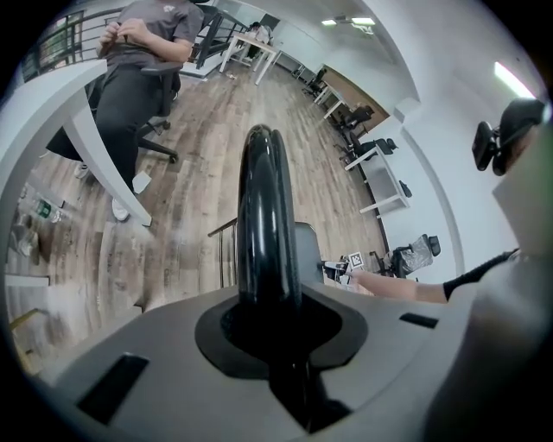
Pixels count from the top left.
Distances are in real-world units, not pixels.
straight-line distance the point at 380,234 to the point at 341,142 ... 2.37 m
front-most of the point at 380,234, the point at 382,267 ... The point at 382,267
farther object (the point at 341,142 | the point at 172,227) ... The point at 341,142
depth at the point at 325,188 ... 1.60 m
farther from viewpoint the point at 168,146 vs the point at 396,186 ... The point at 396,186
